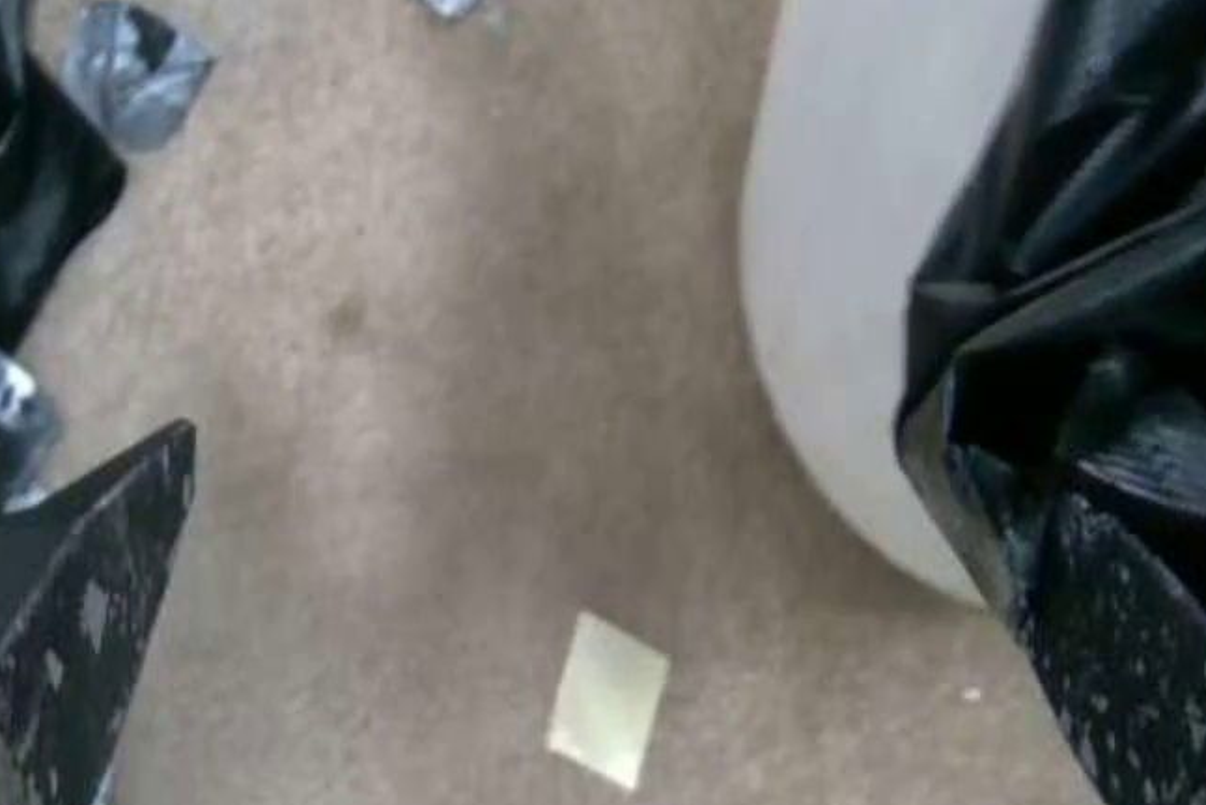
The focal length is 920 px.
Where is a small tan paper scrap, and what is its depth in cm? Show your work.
Location: (609, 673)
Opposite edges: (557, 687), (656, 715)
Span in pixels = sqrt((656 - 557)^2 + (715 - 687)^2) = 103 px
Physical span ≈ 3.7 cm
Depth = focal length * physical span / span in pixels = 920 * 3.7 / 103 = 33.0 cm
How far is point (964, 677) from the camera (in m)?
0.337
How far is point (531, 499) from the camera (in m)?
0.359
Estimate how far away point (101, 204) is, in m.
0.391
